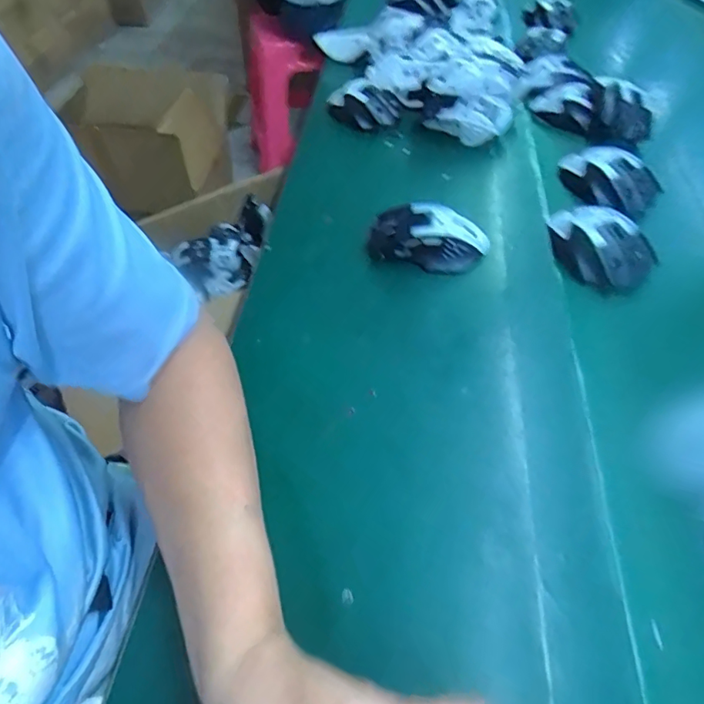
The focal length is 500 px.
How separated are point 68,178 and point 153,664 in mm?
270

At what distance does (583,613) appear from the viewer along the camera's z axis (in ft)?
0.998

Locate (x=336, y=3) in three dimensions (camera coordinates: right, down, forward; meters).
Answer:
(-0.041, -0.941, 1.340)

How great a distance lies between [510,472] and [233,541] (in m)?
0.199

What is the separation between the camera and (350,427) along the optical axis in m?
0.389

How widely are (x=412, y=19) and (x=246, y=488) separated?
791mm

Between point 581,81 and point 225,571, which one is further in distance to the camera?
point 581,81

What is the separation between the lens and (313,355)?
43.4 cm

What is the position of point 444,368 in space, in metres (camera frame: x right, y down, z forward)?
(0.078, 0.014, 0.419)

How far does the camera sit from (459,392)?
0.403 metres

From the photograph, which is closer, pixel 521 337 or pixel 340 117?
pixel 521 337

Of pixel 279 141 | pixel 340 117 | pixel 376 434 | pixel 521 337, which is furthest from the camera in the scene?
pixel 279 141

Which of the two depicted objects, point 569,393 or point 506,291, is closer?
point 569,393

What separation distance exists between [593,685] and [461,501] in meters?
0.124

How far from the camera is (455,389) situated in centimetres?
40.5

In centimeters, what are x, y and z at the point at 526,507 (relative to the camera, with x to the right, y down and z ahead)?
(12.1, 10.8, 34.4)

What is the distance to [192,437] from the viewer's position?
0.307 metres

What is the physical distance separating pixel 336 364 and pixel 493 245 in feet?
0.717

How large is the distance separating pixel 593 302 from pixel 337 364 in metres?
0.278

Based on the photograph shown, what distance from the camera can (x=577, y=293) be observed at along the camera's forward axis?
1.642 ft

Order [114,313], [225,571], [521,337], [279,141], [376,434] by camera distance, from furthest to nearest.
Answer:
1. [279,141]
2. [521,337]
3. [376,434]
4. [114,313]
5. [225,571]

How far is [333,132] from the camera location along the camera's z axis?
691 mm

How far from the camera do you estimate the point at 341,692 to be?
21.0 cm
